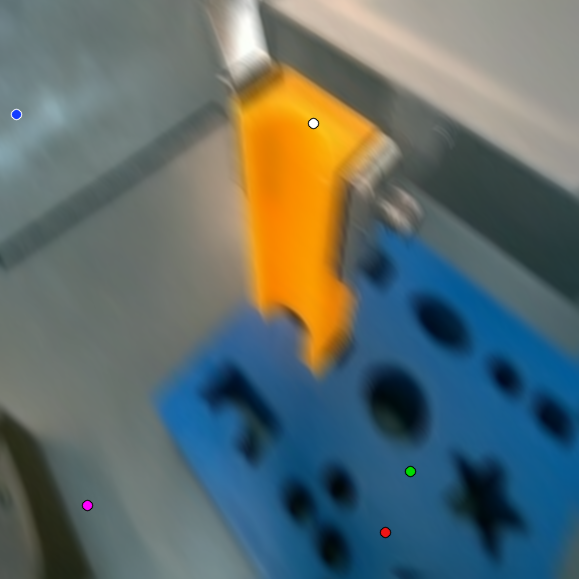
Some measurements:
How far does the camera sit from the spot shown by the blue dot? around 380 mm
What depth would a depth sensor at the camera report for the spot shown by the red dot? around 203 mm
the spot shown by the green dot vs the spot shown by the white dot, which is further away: the spot shown by the green dot
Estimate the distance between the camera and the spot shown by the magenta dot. around 259 mm
